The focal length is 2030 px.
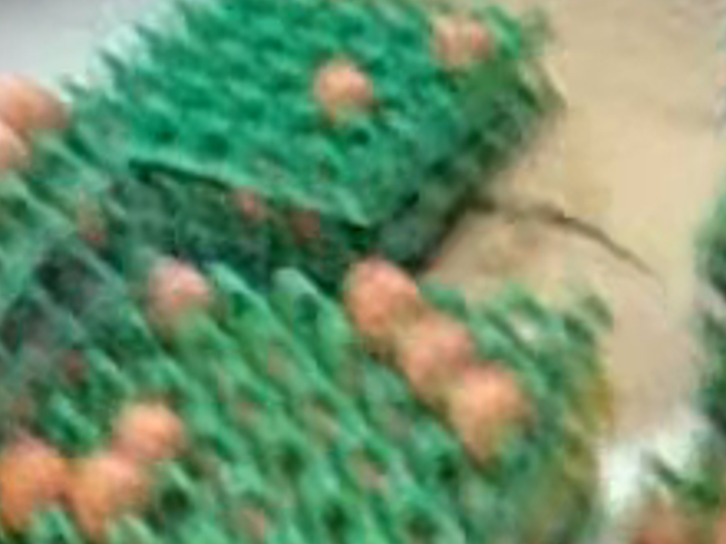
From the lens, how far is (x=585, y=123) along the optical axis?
1.565 metres

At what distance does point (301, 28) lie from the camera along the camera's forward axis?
1651 mm

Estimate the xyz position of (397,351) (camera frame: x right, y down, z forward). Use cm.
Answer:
(2.0, 4.7, 119.3)

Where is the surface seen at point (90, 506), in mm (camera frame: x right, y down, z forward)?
(-150, 129, 1111)

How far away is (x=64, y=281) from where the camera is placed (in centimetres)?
129.3

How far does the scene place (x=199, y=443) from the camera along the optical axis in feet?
3.766

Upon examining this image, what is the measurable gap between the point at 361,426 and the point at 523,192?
46.6cm

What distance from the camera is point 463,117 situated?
5.159 ft

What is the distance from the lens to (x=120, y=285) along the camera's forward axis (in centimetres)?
129.2

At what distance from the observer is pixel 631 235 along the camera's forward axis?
1.569 metres

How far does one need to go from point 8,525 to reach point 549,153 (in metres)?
0.620

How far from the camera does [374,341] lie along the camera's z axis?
1.199m

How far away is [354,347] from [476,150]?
0.408m

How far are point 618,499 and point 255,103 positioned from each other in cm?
49.1

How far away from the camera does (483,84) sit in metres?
1.585

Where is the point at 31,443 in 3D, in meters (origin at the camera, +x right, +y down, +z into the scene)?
(-0.193, 0.100, 1.173)

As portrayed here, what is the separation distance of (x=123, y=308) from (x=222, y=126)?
33.2 centimetres

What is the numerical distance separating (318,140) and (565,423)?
39.6 cm
